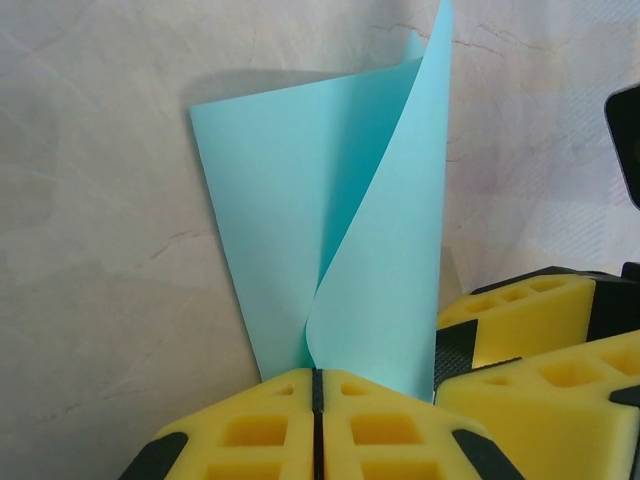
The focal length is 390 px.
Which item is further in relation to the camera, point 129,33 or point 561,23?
point 561,23

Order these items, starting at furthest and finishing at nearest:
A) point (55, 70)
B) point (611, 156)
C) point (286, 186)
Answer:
point (611, 156) > point (286, 186) > point (55, 70)

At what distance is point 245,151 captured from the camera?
0.075 metres

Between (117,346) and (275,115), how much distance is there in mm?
51

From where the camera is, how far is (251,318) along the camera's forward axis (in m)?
0.083

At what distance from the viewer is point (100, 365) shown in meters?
0.065

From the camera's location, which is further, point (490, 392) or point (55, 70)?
point (490, 392)

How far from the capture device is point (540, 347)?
0.126 meters

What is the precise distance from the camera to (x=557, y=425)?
0.077 metres

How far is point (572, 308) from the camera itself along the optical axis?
0.125m

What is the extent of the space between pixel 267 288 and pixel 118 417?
0.035 m

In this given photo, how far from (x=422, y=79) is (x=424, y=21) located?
0.082 ft

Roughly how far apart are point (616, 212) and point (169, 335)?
0.356 m

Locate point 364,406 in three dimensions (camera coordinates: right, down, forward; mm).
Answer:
(9, 29, 70)

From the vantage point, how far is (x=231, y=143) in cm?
7.3

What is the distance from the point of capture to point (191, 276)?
0.241 feet

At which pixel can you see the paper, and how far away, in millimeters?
(340, 220), 90 millimeters

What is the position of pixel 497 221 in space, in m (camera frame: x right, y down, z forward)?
(0.075, -0.008, 0.160)
